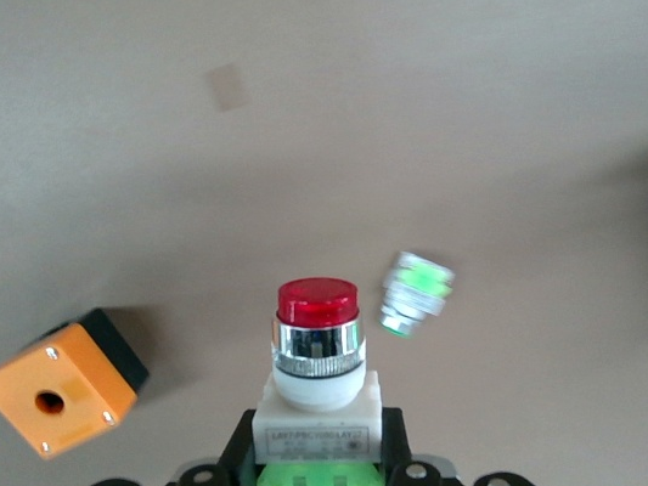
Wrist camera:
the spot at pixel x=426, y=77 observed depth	337 millimetres.
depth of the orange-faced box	343 millimetres.
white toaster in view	False.
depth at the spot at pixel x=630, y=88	335 millimetres.
